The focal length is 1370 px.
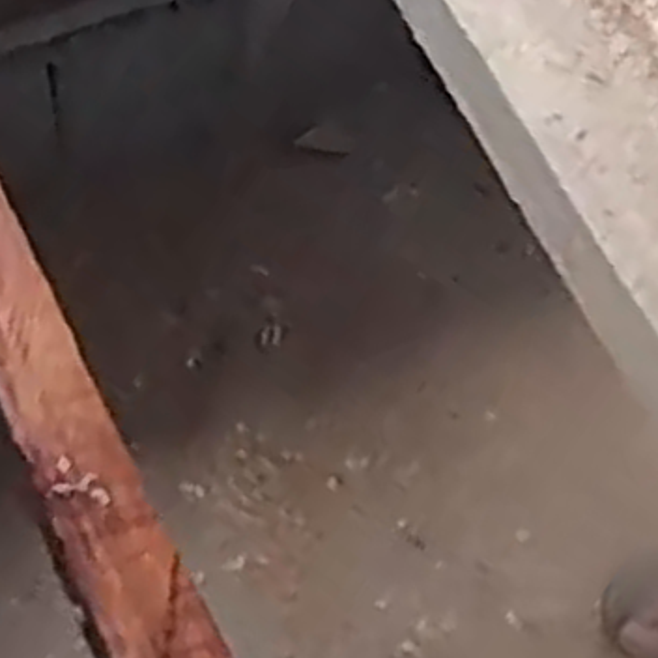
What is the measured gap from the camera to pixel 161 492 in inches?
48.46

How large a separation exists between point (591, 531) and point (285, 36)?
21.34 inches

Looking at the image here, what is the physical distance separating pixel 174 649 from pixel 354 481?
24.24 inches

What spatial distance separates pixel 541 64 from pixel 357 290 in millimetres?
730

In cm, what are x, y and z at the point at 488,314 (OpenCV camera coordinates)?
(15.8, -1.6, 139.5)

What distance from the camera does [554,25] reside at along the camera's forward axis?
2.234 feet

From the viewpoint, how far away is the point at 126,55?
4.348 ft

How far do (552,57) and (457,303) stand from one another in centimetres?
73.3

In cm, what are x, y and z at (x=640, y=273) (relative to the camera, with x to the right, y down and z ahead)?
(12.9, -2.4, 58.6)

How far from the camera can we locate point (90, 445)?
0.677 meters

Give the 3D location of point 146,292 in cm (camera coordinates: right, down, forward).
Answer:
(-18.2, -3.6, 135.2)

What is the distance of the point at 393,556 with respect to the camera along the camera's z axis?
1223mm

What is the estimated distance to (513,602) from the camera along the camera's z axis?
1.224 metres

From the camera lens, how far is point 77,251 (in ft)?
4.369

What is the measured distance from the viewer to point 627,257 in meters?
0.592

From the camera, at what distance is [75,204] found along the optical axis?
1338 millimetres
